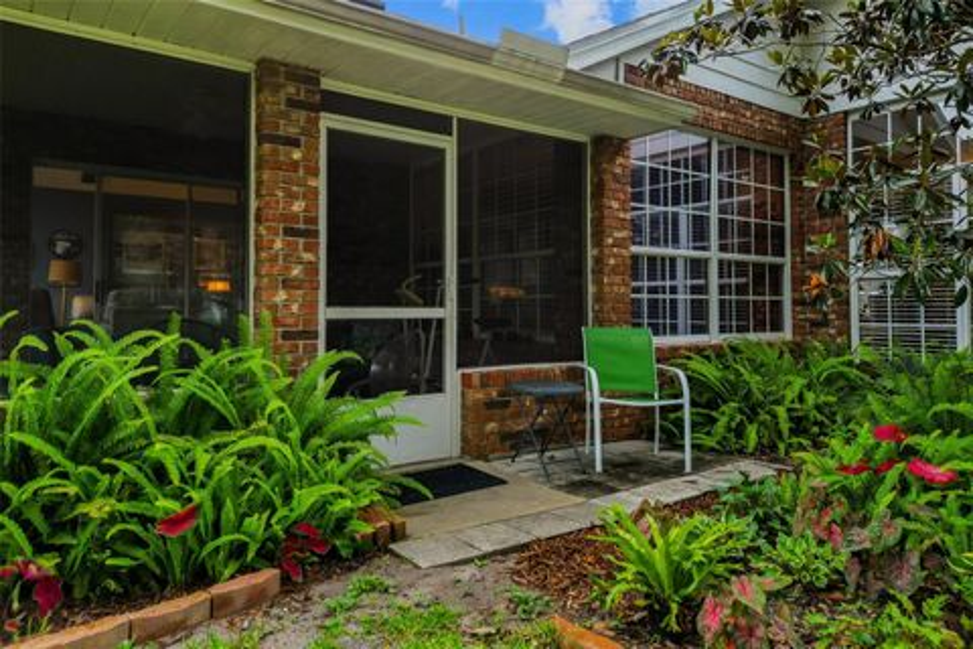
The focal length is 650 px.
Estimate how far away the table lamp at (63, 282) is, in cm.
320.5
